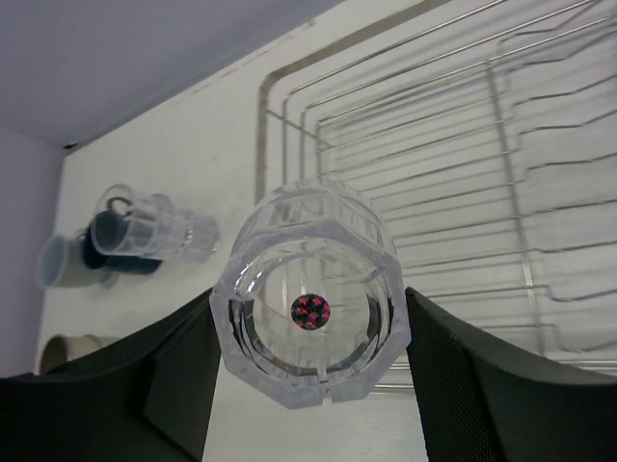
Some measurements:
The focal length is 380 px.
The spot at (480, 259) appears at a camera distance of 0.349 meters.
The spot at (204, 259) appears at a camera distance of 0.535 meters.
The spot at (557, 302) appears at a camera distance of 0.310 meters.
